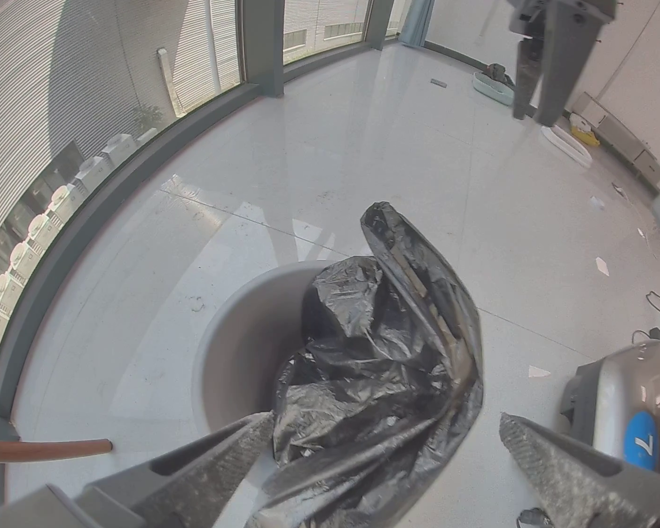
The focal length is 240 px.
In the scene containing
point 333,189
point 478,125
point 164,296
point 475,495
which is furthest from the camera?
point 478,125

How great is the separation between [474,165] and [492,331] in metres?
0.667

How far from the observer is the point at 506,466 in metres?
0.295

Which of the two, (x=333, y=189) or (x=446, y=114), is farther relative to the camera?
(x=446, y=114)

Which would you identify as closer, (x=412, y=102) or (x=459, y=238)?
(x=459, y=238)

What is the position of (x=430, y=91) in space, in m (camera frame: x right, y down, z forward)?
(0.524, -1.016, 1.194)

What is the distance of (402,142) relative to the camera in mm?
845

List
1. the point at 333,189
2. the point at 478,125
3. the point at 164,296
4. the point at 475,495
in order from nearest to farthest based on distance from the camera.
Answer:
1. the point at 475,495
2. the point at 164,296
3. the point at 333,189
4. the point at 478,125

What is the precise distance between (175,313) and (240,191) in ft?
1.203

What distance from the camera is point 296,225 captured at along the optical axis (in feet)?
2.008

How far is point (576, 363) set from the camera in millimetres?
402

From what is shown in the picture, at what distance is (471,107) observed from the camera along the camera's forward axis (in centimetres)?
116.5

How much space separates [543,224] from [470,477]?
0.854m

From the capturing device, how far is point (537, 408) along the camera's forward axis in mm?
352

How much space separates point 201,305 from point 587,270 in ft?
3.918

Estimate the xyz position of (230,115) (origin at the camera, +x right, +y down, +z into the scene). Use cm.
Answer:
(-42.1, -60.8, 92.5)

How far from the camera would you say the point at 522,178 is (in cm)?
81.9

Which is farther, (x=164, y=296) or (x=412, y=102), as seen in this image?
(x=412, y=102)

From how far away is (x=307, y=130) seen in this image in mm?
855

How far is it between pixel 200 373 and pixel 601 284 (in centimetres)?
116.1

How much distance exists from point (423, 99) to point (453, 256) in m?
1.016

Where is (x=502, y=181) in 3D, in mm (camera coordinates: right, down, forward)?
(641, -341, 779)

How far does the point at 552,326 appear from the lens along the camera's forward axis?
46.3 cm
